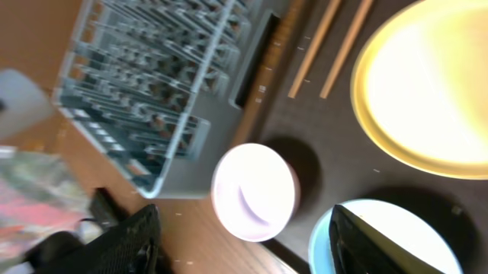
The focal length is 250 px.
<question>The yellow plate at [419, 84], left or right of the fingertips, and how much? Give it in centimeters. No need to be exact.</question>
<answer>Approximately 19cm right.</answer>
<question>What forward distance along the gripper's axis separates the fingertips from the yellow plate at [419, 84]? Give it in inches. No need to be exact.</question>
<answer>Around 7in to go.</answer>
